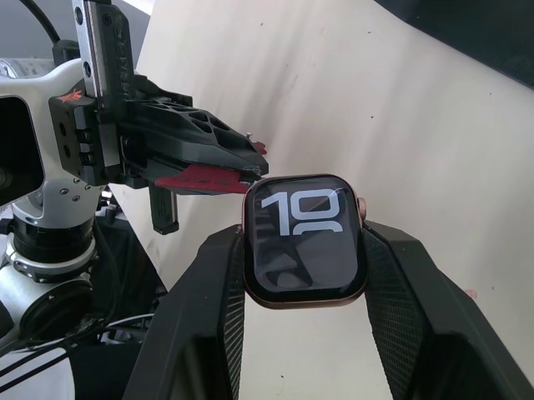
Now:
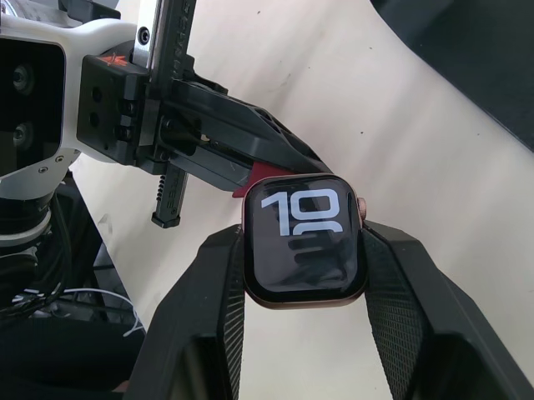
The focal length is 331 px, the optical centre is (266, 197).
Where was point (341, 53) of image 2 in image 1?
[341, 44]
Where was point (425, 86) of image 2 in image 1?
[427, 57]
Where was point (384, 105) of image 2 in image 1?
[387, 86]
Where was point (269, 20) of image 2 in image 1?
[272, 28]
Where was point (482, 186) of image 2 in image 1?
[500, 150]
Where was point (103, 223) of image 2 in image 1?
[151, 248]
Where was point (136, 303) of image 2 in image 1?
hidden
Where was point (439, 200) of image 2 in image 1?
[454, 174]
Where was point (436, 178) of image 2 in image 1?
[449, 151]
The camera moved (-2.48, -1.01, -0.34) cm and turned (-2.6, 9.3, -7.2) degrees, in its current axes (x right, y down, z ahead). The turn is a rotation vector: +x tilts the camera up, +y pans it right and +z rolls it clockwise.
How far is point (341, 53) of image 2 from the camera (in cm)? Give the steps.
In image 1: (341, 44)
Lens distortion: small
Without the rotation = (341, 44) rotated by (2.6, -9.3, 7.2) degrees = (306, 37)
Parallax in x = 306 - 341 = -35 px
Pixels from centre = 306 - 266 = 40 px
Depth = (focal length × move right - pixels from centre × move ahead) / parallax = (331 × (-2.48) - 40 × (-0.34)) / (-35) = (-820.88 - (-13.6)) / (-35) = -807.28 / (-35) = 23.1 cm
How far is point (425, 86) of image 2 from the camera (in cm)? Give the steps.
In image 1: (427, 57)
Lens distortion: small
Without the rotation = (427, 57) rotated by (2.6, -9.3, 7.2) degrees = (383, 66)
Parallax in x = 383 - 425 = -42 px
Pixels from centre = 383 - 266 = 117 px
Depth = (focal length × move right - pixels from centre × move ahead) / parallax = (331 × (-2.48) - 117 × (-0.34)) / (-42) = (-820.88 - (-39.78)) / (-42) = -781.1 / (-42) = 18.6 cm
